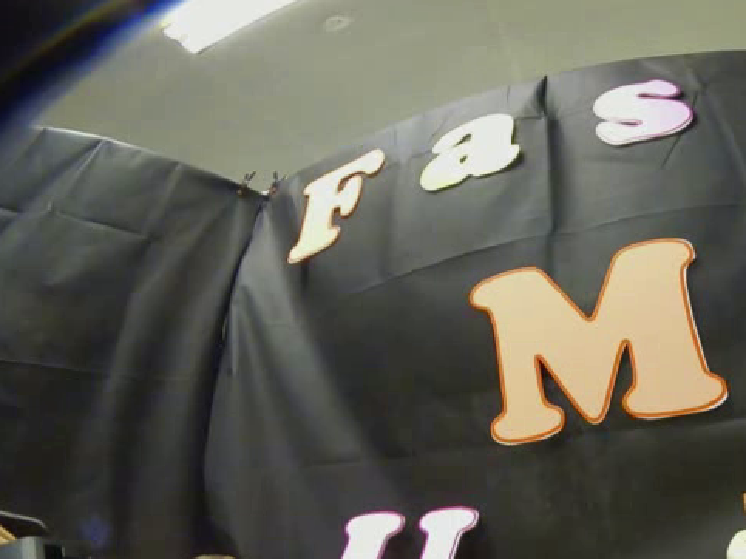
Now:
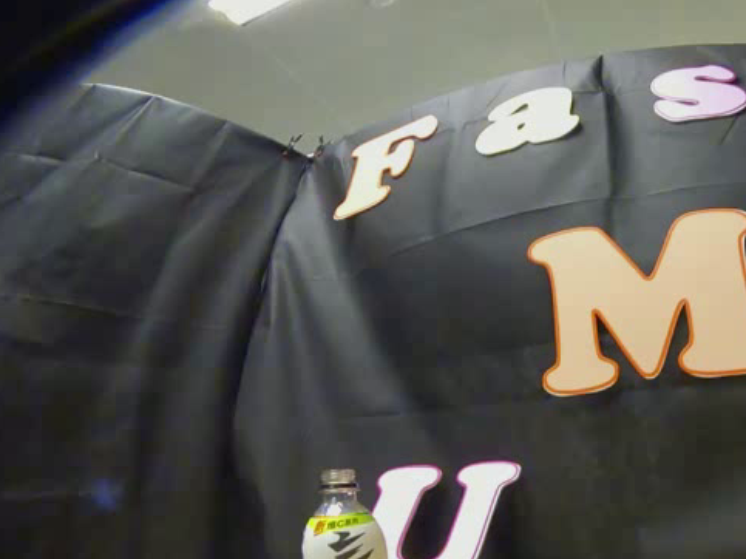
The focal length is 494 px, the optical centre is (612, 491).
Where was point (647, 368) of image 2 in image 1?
[592, 412]
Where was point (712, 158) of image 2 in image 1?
[654, 183]
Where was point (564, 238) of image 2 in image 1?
[505, 281]
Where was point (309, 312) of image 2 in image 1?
[269, 360]
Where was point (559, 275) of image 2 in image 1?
[501, 321]
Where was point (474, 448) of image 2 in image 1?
[434, 494]
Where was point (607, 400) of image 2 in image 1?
[556, 446]
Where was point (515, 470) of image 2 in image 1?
[473, 515]
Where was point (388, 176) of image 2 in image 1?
[337, 216]
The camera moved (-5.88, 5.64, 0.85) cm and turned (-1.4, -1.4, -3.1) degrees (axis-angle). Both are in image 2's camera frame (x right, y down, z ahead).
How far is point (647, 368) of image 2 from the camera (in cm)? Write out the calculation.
Match in image 1: (592, 412)
Lens distortion: too large to triangulate
Estimated depth ≈ 76.2 cm
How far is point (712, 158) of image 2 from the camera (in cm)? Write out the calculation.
Match in image 1: (654, 183)
Lens distortion: too large to triangulate
Estimated depth ≈ 72.0 cm
